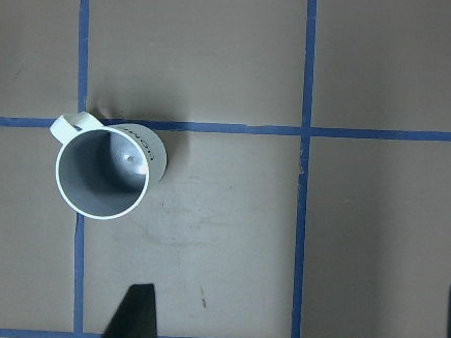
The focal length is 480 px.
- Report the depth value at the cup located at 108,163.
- Around 52.6 centimeters.
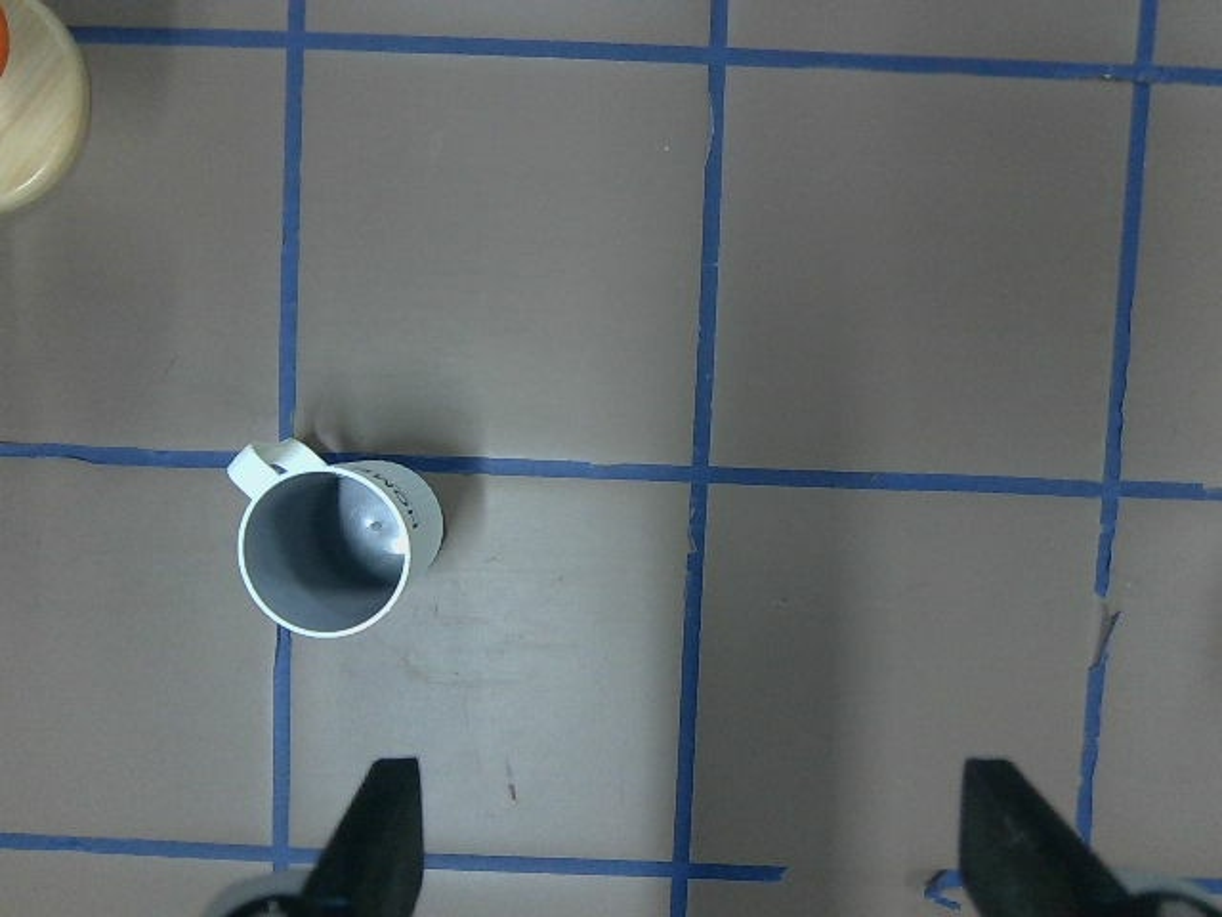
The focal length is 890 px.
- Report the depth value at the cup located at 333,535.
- Around 52.6 centimeters.
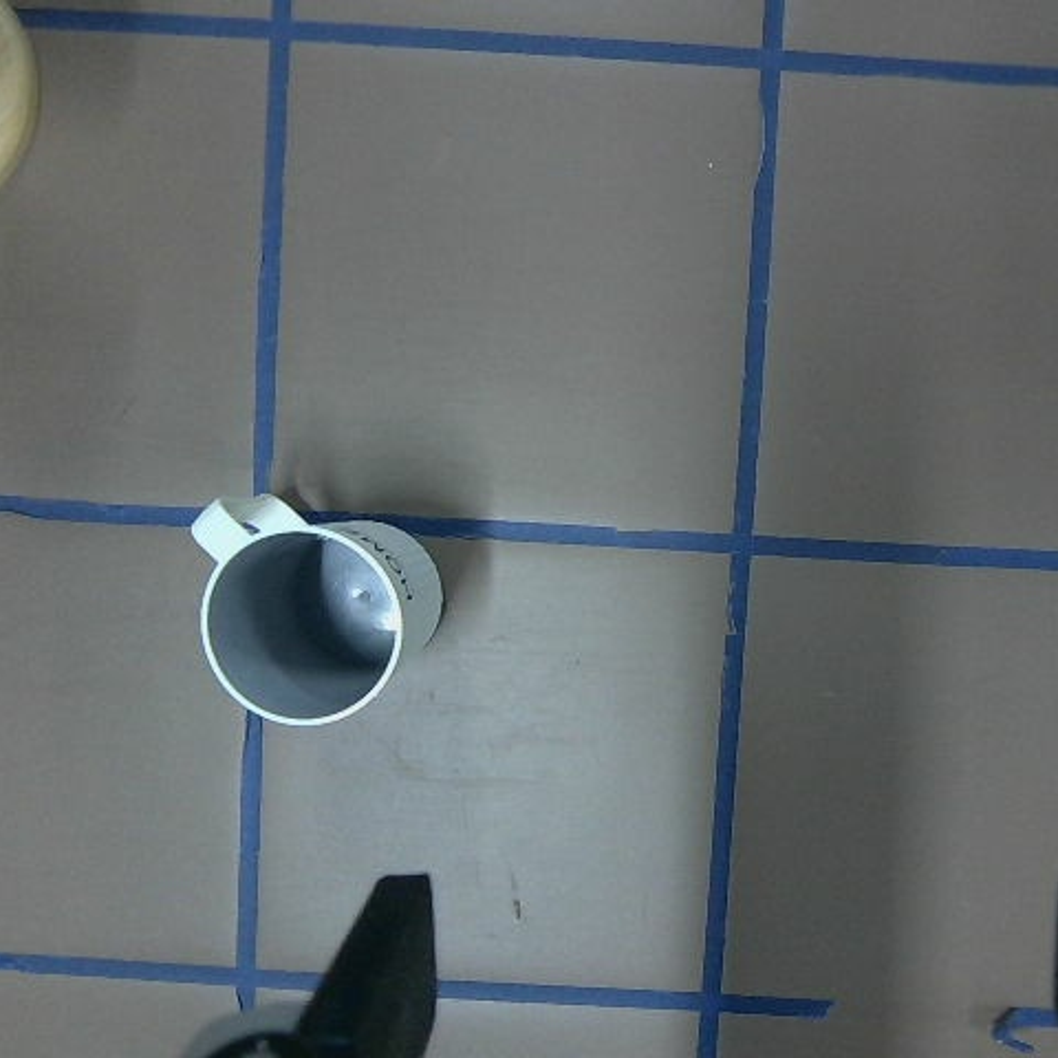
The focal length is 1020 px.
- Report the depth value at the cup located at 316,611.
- Around 52.2 centimeters.
